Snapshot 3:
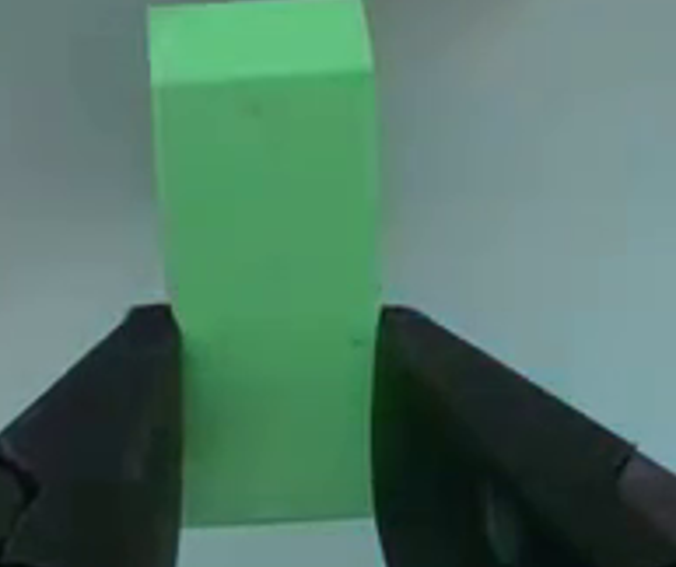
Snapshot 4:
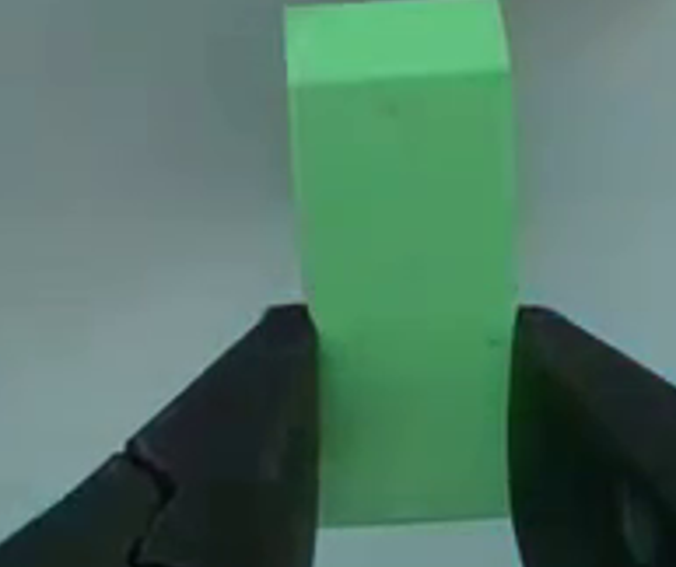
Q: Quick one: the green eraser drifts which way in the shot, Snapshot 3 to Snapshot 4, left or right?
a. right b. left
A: a.
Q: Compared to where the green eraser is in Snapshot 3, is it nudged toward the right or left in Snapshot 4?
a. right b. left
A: a.
